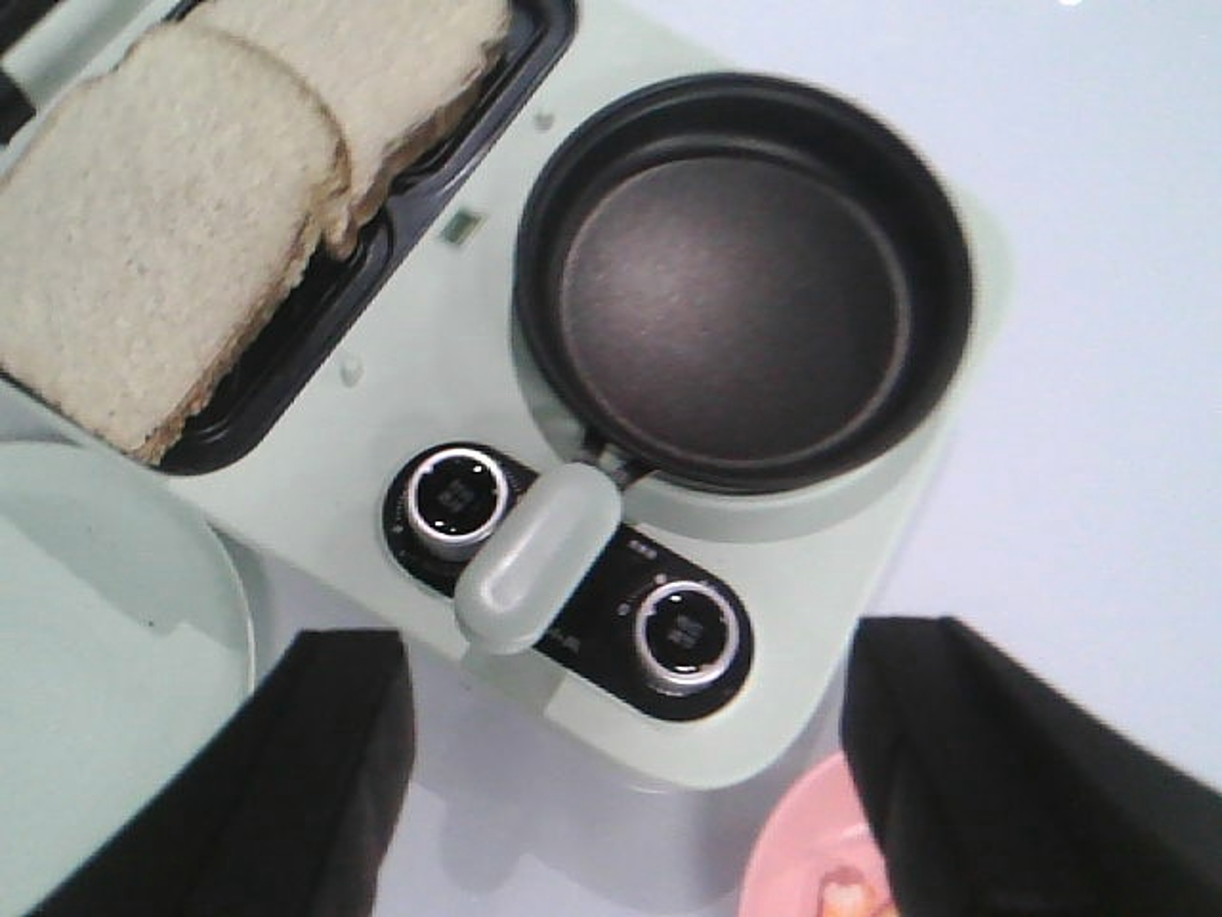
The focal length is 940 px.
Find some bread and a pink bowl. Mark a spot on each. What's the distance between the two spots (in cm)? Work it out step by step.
Bread: at (167, 201), depth ≈ 31.8 cm
Pink bowl: at (816, 835), depth ≈ 32.0 cm
Difference in the image plane ≈ 30.6 cm
Depth difference = 32.0 − 31.8 = 0.2 cm
Straight-line distance = √(difference in the image plane² + depth difference²) = √(30.6² + 0.2²) = 30.6 cm
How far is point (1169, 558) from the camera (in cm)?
39.5
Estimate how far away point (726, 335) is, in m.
0.35
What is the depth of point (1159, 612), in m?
0.39
